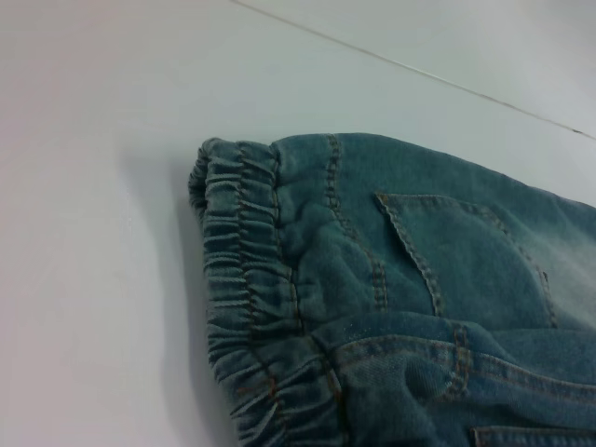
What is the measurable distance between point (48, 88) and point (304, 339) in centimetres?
18.2

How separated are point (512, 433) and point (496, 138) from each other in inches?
11.76

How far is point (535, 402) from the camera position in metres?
0.294

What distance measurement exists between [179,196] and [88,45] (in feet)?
0.361

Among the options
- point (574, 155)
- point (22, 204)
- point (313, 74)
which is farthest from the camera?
point (574, 155)

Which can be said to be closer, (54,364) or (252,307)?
(54,364)

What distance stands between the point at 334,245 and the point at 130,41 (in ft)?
0.581

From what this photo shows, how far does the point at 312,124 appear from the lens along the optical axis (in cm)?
39.0

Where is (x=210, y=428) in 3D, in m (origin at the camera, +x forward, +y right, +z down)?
(0.233, -0.033, 0.083)

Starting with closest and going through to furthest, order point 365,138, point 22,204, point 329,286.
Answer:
point 22,204
point 329,286
point 365,138

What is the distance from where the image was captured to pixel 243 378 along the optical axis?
9.51 inches

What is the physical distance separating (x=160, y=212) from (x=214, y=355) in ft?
0.258

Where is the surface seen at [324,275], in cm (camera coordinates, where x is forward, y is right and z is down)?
(28.7, 1.7, 2.5)

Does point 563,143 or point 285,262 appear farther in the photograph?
point 563,143

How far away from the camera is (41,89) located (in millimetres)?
290

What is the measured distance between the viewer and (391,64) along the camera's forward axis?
501 millimetres

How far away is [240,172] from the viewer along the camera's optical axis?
28.6 centimetres

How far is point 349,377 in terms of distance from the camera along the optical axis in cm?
24.6

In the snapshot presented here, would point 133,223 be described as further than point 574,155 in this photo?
No

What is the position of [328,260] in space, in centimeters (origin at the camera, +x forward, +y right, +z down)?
(29.3, 1.9, 1.8)

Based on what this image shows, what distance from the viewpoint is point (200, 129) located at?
330 mm

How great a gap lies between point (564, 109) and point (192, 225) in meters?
0.524

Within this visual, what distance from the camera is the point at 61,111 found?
0.289 m
